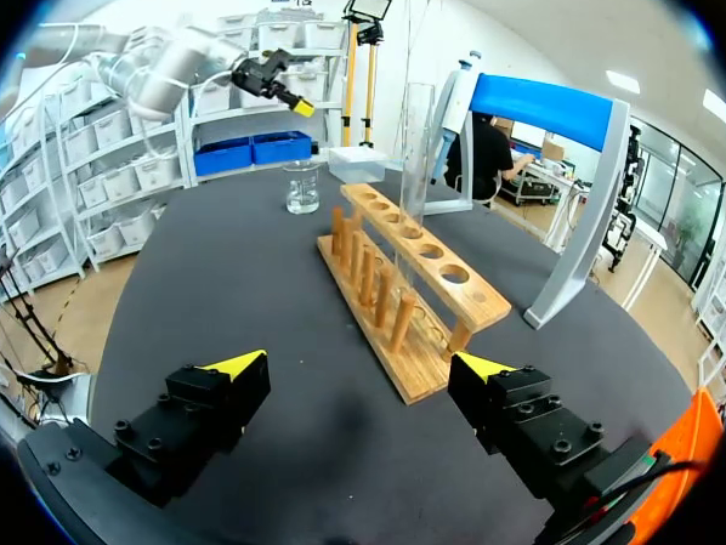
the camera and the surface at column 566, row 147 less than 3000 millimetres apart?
no
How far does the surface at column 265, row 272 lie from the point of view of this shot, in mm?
I'd say 299 millimetres.
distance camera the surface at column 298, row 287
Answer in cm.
That's 28.3 centimetres.
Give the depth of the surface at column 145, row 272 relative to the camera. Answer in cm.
That's 27.8 centimetres.
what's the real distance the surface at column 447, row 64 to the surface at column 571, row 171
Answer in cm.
It comes to 187.8 centimetres.
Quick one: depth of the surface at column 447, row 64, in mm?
That's 2063 millimetres.
